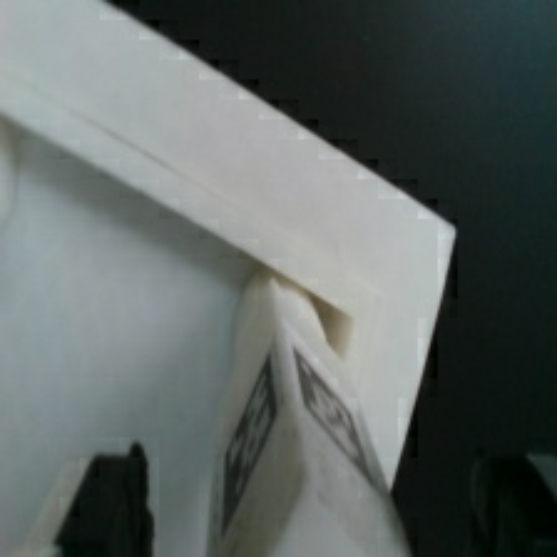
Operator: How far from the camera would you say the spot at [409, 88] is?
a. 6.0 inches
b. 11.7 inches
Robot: a. 6.0 inches
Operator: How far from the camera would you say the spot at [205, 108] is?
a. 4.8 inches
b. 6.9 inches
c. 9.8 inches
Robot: a. 4.8 inches
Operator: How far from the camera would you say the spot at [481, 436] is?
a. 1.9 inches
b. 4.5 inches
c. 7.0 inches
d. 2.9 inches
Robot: c. 7.0 inches
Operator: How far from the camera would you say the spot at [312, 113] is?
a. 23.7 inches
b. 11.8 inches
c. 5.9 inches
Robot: c. 5.9 inches
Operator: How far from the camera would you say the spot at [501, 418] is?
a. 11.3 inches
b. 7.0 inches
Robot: b. 7.0 inches
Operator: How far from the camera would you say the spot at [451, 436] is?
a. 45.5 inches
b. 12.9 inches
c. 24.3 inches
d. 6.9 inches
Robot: d. 6.9 inches
